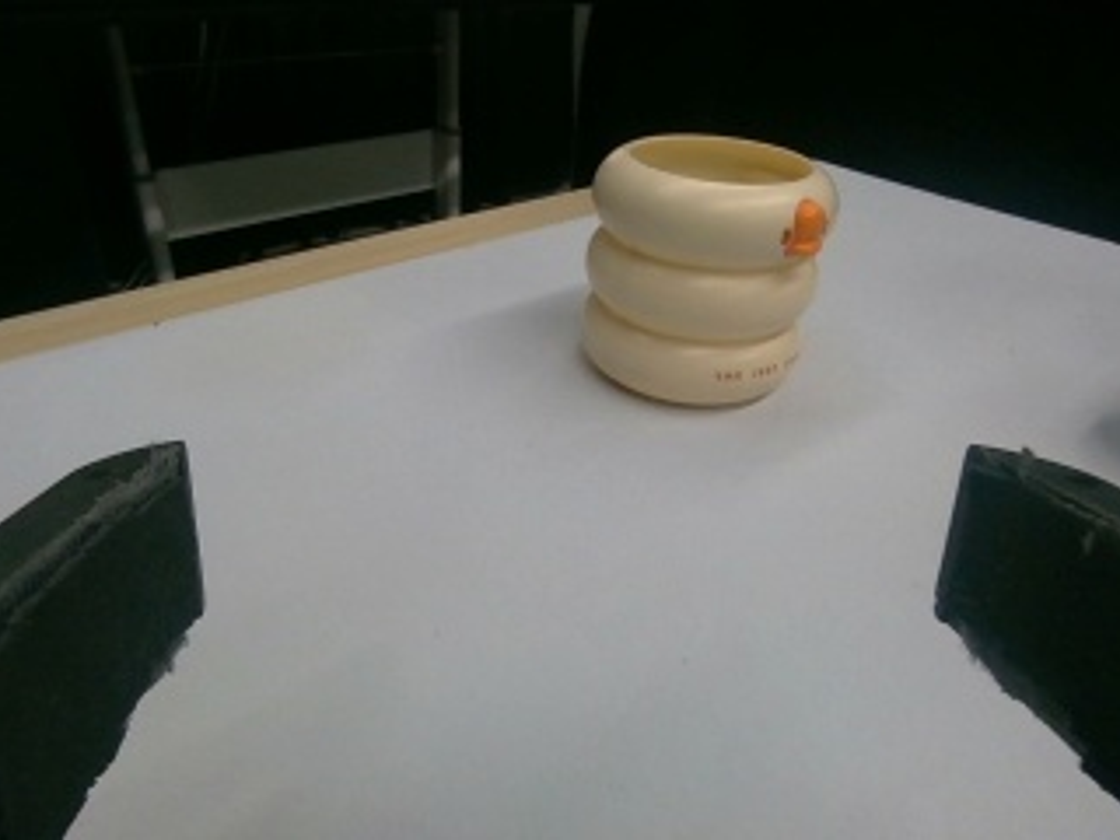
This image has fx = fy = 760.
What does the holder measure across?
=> 9.6cm
